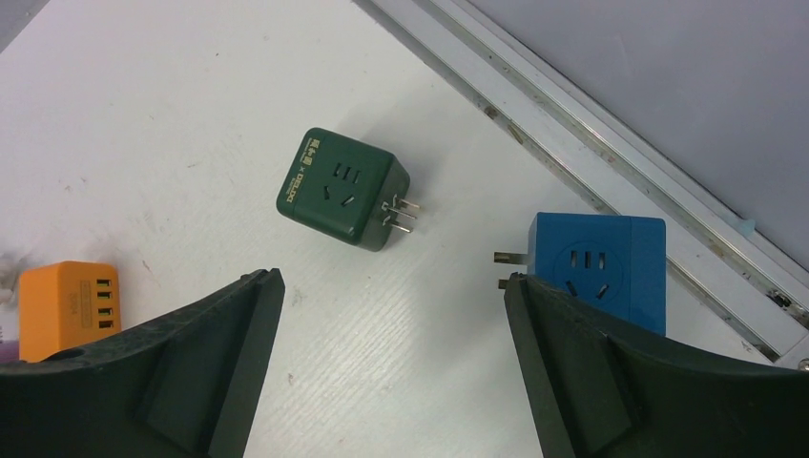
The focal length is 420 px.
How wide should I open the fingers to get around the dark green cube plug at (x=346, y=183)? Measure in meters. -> Just about 0.054 m.
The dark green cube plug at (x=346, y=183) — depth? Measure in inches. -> Looks like 9.1 in.
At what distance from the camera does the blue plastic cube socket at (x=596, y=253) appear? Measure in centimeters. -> It's 19.6 cm away.
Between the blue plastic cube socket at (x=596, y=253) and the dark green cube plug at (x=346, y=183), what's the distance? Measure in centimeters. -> About 13.4 cm apart.
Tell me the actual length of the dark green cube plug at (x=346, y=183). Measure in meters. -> Maybe 0.086 m.
